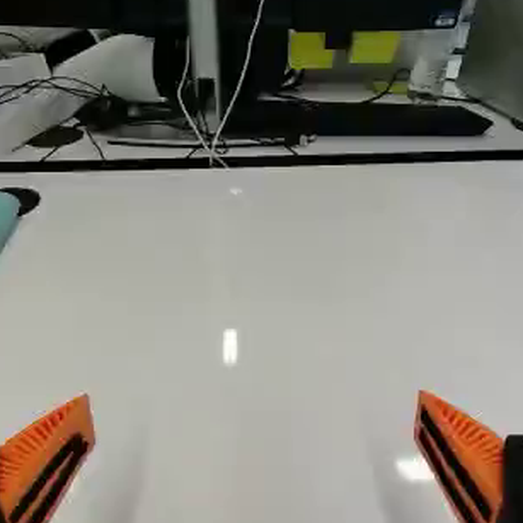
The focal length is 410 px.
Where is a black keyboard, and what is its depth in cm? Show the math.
Location: (268, 118)
Edges: (229, 120), (489, 120)
Span in the image = 489 - 229 = 260 px
Real span ~ 43.1 cm
Depth = focal length * real span / span in the image = 410 * 43.1 / 260 = 68.0 cm
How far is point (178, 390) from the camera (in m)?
0.29
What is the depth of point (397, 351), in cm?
32.3
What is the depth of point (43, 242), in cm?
43.8
